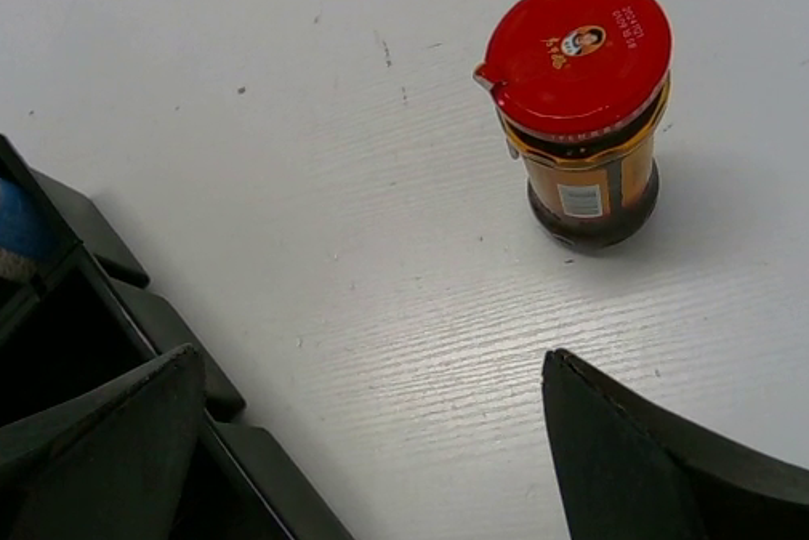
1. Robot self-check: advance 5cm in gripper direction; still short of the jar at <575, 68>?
yep
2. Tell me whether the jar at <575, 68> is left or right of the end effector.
right
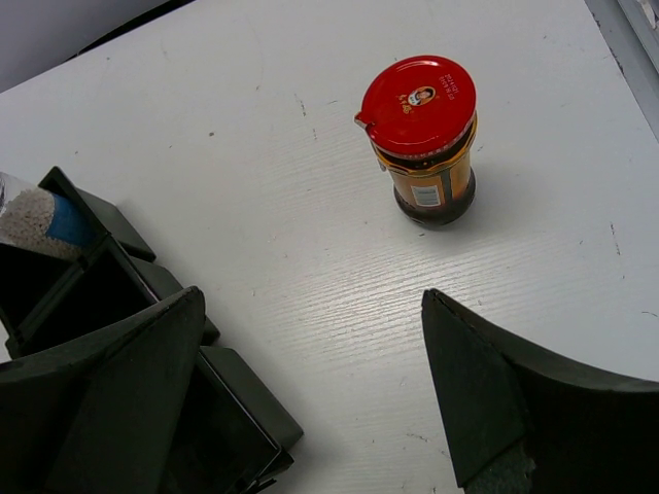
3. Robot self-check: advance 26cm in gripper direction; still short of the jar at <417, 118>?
nope
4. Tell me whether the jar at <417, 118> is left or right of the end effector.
right
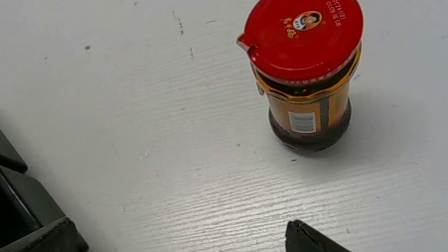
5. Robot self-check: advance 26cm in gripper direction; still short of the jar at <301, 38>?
nope
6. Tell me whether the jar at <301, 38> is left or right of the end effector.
right
